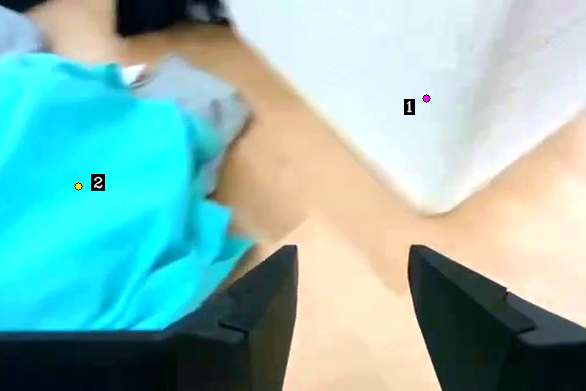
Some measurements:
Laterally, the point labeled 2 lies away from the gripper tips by 0.189 m to the left.
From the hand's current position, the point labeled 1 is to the right.
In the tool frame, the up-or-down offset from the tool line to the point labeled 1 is 0.039 m up.
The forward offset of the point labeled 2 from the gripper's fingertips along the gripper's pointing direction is 0.148 m.
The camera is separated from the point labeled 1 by 0.191 m.
